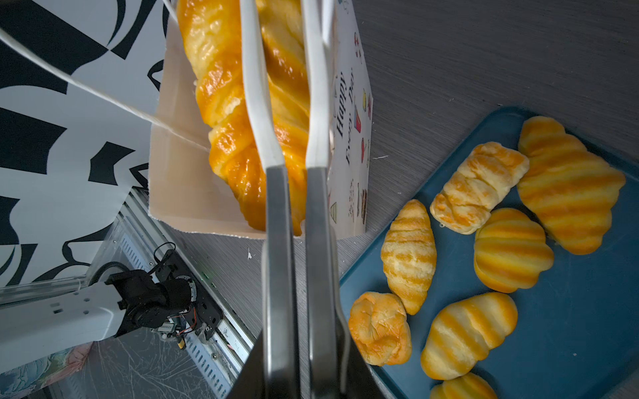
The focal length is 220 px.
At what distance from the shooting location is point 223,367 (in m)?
0.424

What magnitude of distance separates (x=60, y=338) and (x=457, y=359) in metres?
0.478

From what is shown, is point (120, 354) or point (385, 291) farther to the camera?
point (120, 354)

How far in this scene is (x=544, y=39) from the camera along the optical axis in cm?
29.7

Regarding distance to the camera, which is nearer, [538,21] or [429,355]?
[429,355]

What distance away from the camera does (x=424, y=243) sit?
28.6 cm

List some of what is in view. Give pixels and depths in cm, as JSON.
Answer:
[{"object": "lattice pastry", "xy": [479, 186], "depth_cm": 26.5}]

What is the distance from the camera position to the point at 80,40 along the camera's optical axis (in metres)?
0.390

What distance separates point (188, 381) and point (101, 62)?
23.97 inches

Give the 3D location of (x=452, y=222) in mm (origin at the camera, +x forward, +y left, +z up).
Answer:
(274, -182, -24)

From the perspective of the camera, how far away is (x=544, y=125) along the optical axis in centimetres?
26.7

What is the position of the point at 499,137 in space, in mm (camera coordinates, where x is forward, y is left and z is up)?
(301, -262, 81)

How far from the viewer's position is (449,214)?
276mm

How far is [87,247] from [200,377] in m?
0.453

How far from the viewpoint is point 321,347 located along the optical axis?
6.7 centimetres

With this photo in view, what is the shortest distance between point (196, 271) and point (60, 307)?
0.705 ft

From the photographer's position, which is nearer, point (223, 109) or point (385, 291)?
point (223, 109)

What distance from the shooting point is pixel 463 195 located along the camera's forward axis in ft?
0.893
